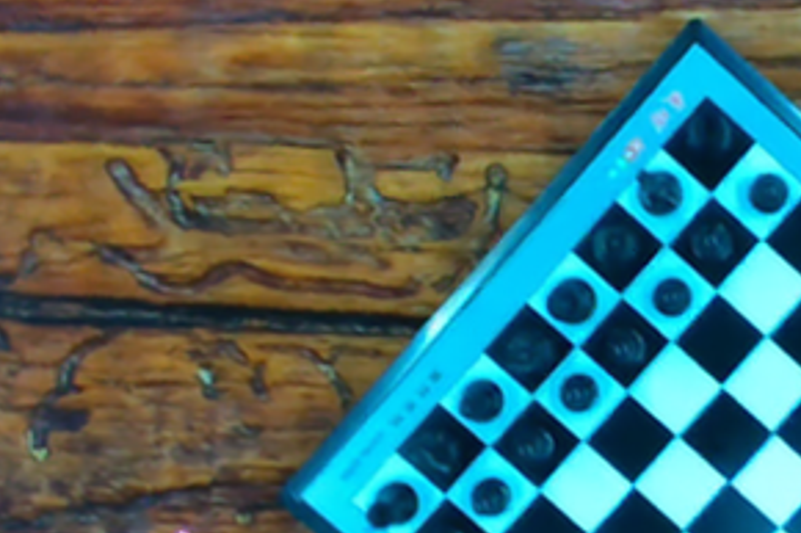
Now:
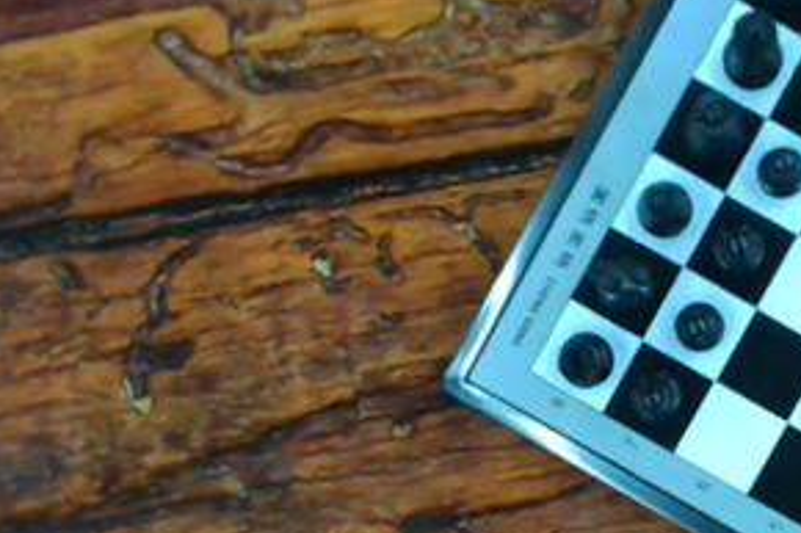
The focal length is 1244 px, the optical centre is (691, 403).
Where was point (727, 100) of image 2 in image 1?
[549, 326]
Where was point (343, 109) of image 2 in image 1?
[247, 255]
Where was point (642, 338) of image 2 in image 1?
[445, 494]
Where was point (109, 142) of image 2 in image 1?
[53, 238]
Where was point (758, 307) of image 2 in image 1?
[540, 491]
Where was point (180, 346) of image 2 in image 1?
[79, 414]
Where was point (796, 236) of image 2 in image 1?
[581, 442]
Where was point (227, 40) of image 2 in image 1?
[165, 179]
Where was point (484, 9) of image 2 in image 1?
[378, 203]
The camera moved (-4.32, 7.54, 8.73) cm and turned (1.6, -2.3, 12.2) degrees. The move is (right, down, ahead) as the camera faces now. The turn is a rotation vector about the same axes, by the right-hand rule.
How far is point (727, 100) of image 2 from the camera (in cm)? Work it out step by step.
Match in image 1: (549, 326)
Lens distortion: small
With the camera's turn undone = (549, 326) rotated by (-1.6, 2.3, -12.2) degrees = (590, 387)
Shift in y = 387 - 100 = 287 px
Pixels from centre = 387 - 403 = -16 px
Depth = (focal length * move down - pixels from centre * move ahead) / shift = (1244 * 7.54 - (-16) * 8.73) / 287 = (9379.76 - (-139.68)) / 287 = 9519.44 / 287 = 33.2 cm
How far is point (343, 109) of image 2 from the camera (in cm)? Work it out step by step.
Match in image 1: (247, 255)
Lens distortion: small
With the camera's turn undone = (247, 255) rotated by (-1.6, 2.3, -12.2) degrees = (286, 382)
Shift in y = 382 - 109 = 273 px
Pixels from centre = 382 - 403 = -21 px
Depth = (focal length * move down - pixels from centre * move ahead) / shift = (1244 * 7.54 - (-21) * 8.73) / 273 = (9379.76 - (-183.33)) / 273 = 9563.09 / 273 = 35.0 cm
